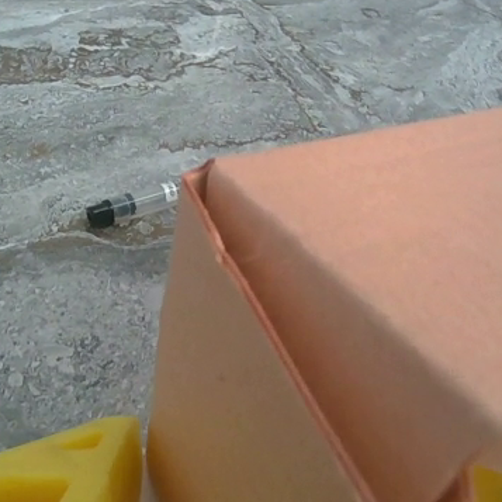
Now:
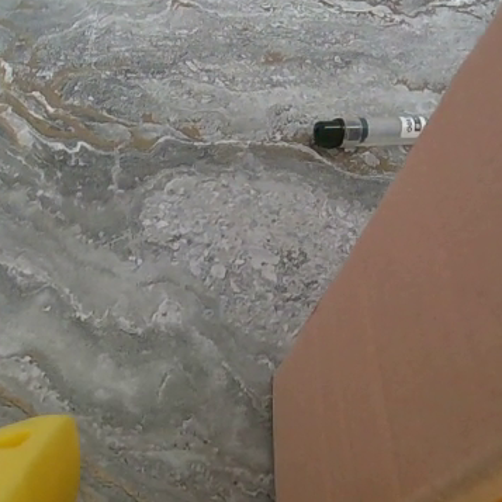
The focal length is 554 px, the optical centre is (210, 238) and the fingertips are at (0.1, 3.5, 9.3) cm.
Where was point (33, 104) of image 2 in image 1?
out of view
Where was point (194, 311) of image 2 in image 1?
out of view
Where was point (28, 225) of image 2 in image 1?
out of view
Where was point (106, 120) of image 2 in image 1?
out of view
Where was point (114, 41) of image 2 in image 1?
out of view
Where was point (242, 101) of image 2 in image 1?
[14, 202]
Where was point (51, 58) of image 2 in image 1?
out of view
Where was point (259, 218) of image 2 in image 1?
[48, 315]
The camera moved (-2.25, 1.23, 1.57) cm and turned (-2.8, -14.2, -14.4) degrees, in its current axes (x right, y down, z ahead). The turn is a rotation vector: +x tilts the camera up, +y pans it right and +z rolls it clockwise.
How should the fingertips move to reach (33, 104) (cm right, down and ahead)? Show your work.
In image 1: out of view, so can't triangulate
Estimated depth ≈ 15.6 cm
Right of the camera = (x − centre x) × depth / focal length = (33 − 210) × 15.6 / 554 = -5.0 cm
Down from the camera = (y − centre y) × depth / focal length = (104 − 238) × 15.6 / 554 = -3.8 cm
From the fingertips = (right, down, depth) − fingertips = (-5.0, -3.8, 15.6) − (0.1, 3.5, 9.3) = (-5.1, -7.3, 6.3) cm
Between the fingers? no
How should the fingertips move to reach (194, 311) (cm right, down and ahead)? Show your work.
In image 1: out of view, so can't triangulate
Estimated depth ≈ 12.9 cm
Right of the camera = (x − centre x) × depth / focal length = (194 − 210) × 12.9 / 554 = -0.4 cm
Down from the camera = (y − centre y) × depth / focal length = (311 − 238) × 12.9 / 554 = 1.7 cm
From the fingertips = (right, down, depth) − fingertips = (-0.4, 1.7, 12.9) − (0.1, 3.5, 9.3) = (-0.5, -1.8, 3.6) cm
Between the fingers? no
